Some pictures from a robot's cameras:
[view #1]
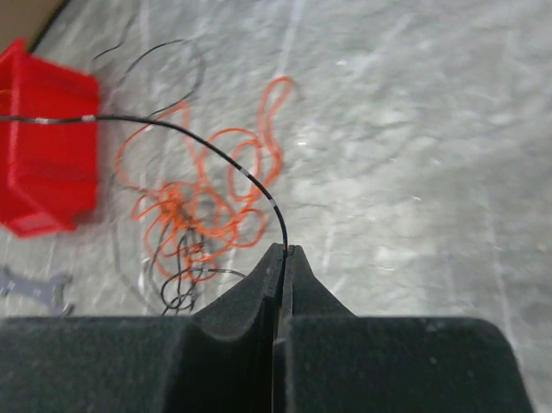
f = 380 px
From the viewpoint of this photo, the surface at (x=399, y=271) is twenty centimetres away.
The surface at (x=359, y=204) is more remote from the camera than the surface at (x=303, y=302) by thirteen centimetres.
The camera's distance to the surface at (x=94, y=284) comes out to thirty-nine centimetres.
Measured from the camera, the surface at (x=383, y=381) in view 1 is three centimetres away.
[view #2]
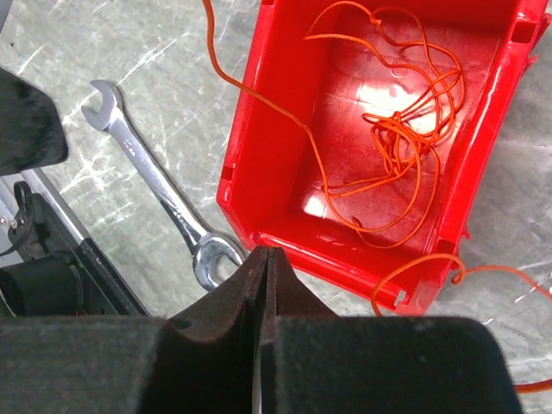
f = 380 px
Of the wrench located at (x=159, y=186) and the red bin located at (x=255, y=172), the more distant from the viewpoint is the wrench.
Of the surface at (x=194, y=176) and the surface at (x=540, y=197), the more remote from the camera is the surface at (x=194, y=176).
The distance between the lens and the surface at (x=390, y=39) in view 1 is twenty-one centimetres.
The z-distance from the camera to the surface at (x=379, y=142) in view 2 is twenty-three centimetres.
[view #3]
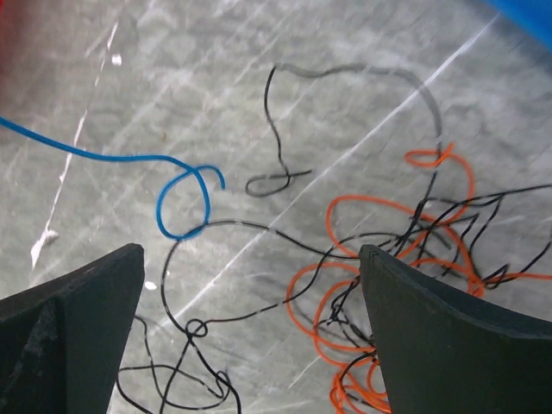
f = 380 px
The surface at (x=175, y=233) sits twenty-three centimetres from the camera.
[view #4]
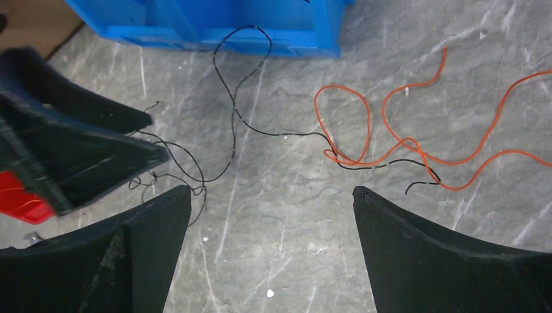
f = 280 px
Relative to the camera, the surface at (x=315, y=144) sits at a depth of thirty centimetres.
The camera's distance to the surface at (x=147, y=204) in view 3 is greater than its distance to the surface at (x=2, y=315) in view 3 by sixteen centimetres.
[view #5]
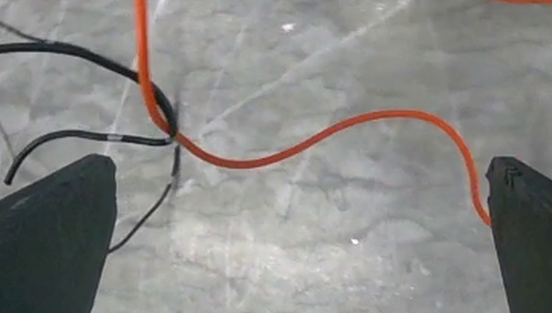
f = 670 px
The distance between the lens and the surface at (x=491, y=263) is twenty centimetres.
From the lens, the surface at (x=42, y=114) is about twenty-seven centimetres away.
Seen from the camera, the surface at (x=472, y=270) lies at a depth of twenty centimetres.
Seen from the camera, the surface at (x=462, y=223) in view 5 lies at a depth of twenty centimetres.
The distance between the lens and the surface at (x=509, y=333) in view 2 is twenty-two centimetres.
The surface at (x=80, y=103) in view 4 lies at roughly twenty-seven centimetres from the camera.
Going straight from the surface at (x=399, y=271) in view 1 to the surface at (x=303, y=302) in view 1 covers thirteen centimetres.
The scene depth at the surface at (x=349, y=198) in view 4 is twenty-nine centimetres.
